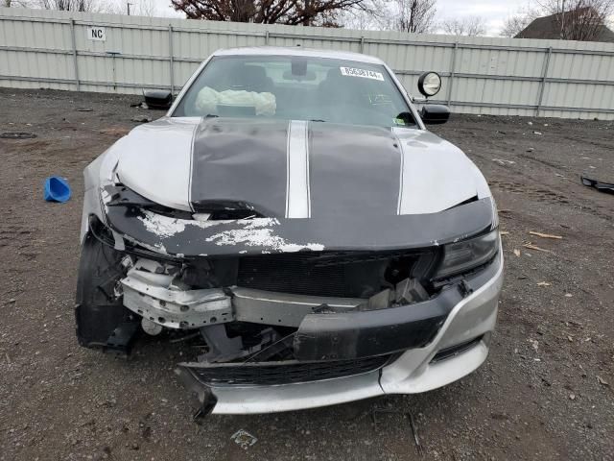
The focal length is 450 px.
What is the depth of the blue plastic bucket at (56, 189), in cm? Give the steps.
Endpoints: (44, 189), (70, 189)
Real size ≈ 27.6 cm
Size in the image = 70 − 44 = 26 px
Distance = focal length × real size / size in the image = 450 × 27.6 / 26 = 477.7 cm
